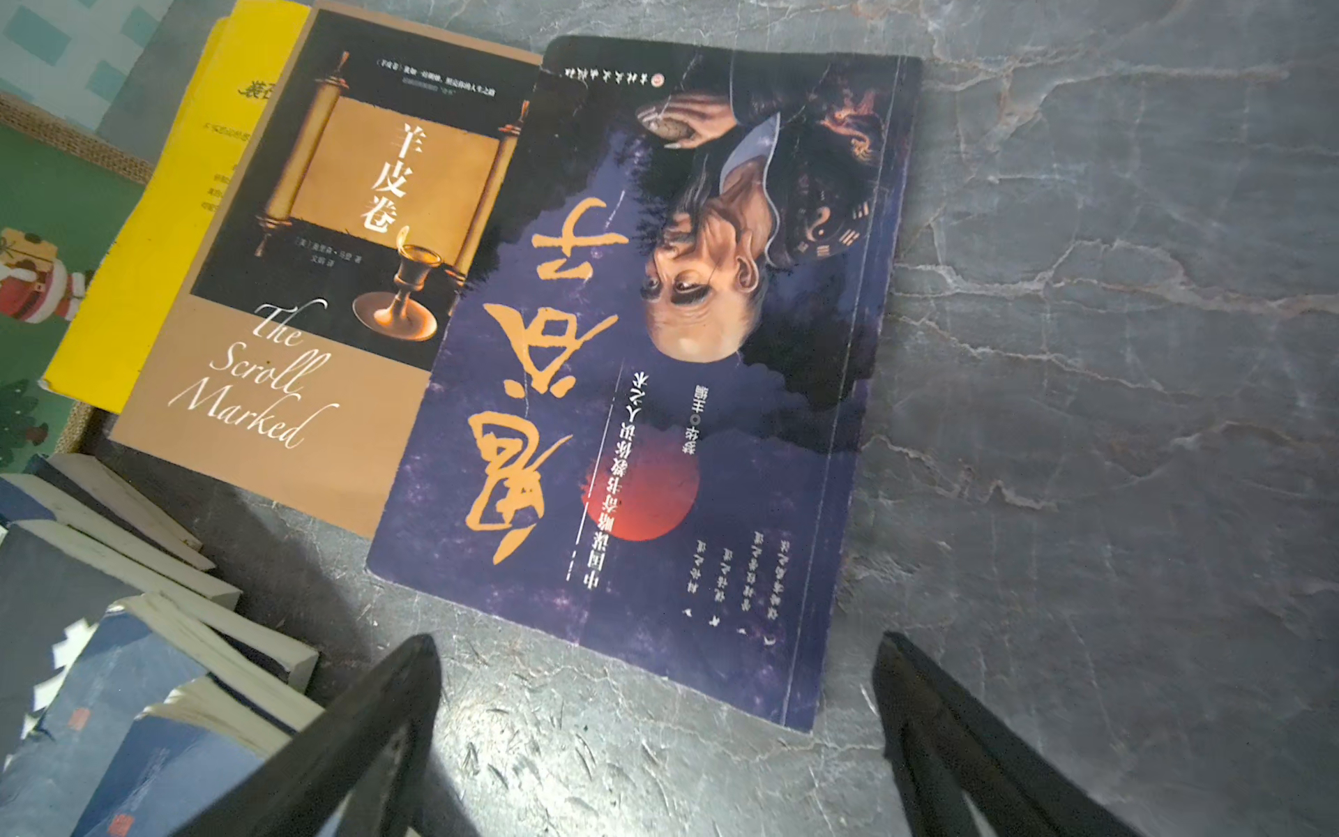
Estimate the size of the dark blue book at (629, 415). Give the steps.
True size ≈ 21.2 cm
Endpoints: (590, 648), (692, 45)
Size in pixels = √((692 − 590)² + (648 − 45)²) = 612 px
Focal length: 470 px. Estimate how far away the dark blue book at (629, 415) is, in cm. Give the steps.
Distance from the camera = focal length × true size / size in pixels = 470 × 21.2 / 612 = 16.3 cm
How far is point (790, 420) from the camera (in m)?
0.15
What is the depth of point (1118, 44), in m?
0.16
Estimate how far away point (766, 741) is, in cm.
14.3
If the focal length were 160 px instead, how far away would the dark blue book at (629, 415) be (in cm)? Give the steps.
Distance from the camera = focal length × true size / size in pixels = 160 × 21.2 / 612 = 5.5 cm
